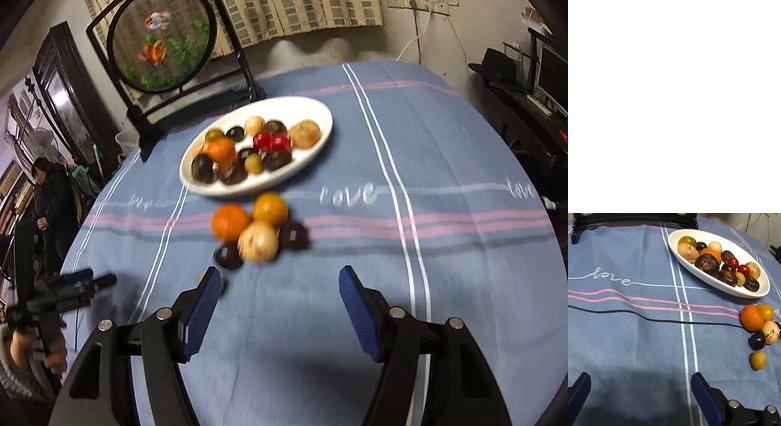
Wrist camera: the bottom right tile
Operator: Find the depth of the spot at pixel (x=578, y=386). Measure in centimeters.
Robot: Approximately 7.6 centimeters.
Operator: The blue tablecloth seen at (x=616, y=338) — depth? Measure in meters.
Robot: Approximately 0.167 meters.
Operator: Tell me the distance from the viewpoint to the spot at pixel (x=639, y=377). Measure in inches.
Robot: Approximately 5.9 inches.
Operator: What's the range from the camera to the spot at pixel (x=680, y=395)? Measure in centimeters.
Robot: Approximately 15.1 centimeters.
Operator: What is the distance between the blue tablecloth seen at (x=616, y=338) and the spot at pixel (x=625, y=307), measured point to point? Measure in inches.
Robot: Approximately 1.8 inches.
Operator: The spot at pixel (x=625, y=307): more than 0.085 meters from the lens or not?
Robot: Yes.
